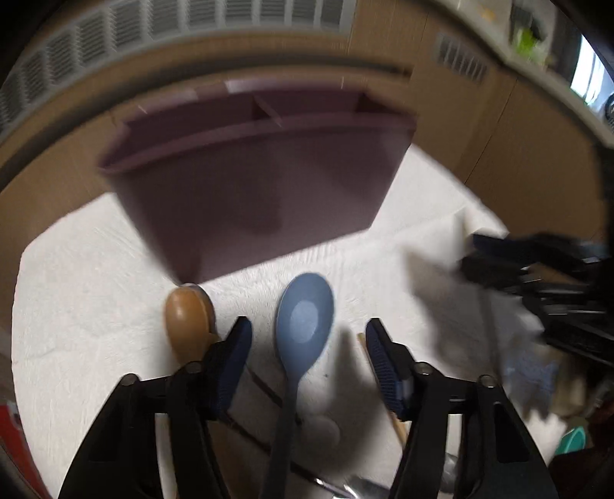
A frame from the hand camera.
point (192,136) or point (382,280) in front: Point (192,136)
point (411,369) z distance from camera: 0.077 meters
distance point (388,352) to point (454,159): 0.784 meters
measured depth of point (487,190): 0.589 meters
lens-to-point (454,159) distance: 0.617 meters
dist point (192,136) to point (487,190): 0.823 meters
